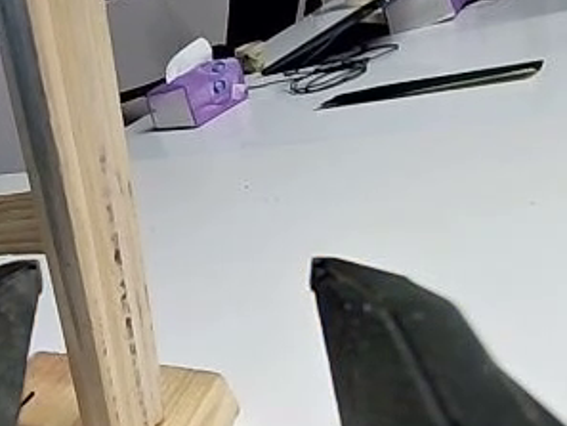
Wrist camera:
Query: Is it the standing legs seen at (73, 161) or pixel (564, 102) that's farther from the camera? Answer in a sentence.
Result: Pixel (564, 102) is the farther one.
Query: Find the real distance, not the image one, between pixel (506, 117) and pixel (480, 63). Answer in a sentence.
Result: They're about 178 mm apart.
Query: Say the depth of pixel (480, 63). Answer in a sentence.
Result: I'd say 668 mm.
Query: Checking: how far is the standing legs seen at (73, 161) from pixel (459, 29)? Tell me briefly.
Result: 762 mm
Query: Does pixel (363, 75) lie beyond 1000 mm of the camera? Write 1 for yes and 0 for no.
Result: 0
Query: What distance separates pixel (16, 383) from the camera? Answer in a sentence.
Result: It's roughly 85 mm from the lens.
